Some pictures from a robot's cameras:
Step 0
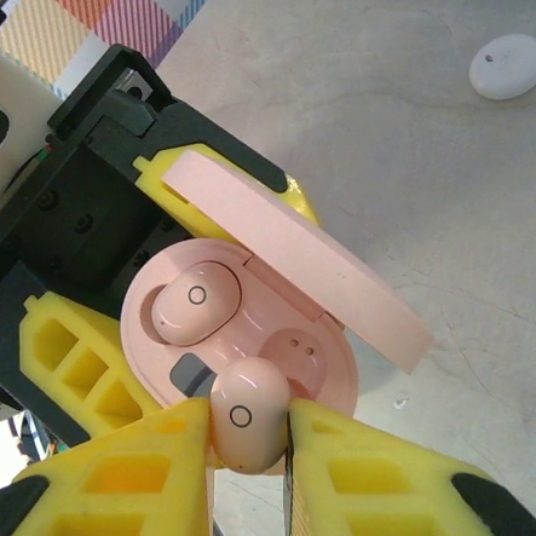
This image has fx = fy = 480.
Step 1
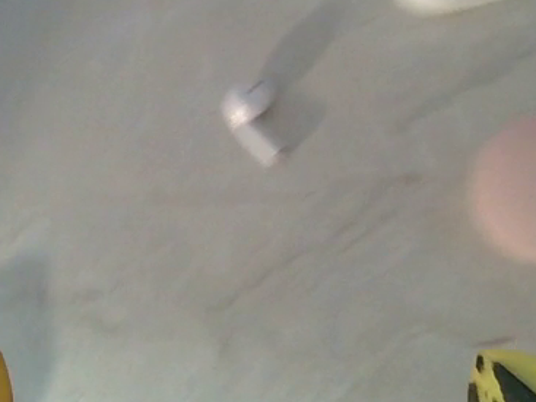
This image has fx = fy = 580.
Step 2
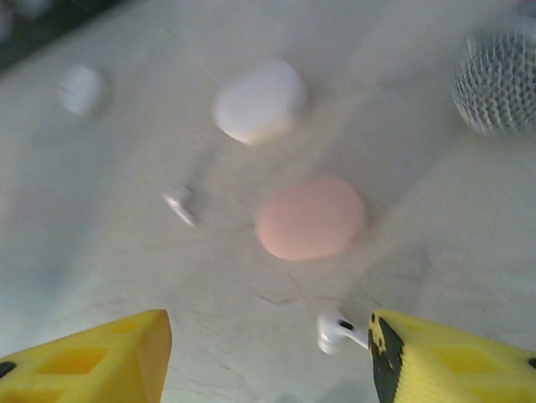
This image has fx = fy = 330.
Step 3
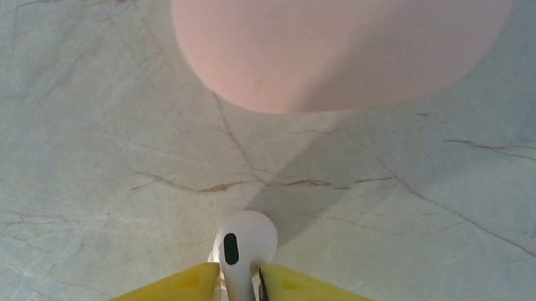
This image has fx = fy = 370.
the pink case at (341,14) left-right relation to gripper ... right
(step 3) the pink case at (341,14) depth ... 6.2 cm
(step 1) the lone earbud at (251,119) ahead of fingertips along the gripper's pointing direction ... 12.6 cm
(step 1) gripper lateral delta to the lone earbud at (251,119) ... 0.6 cm to the right
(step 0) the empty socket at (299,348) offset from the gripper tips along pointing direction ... 1.7 cm
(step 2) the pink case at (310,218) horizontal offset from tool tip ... 2.2 cm to the right
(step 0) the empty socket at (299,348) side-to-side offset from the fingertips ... 1.1 cm to the right
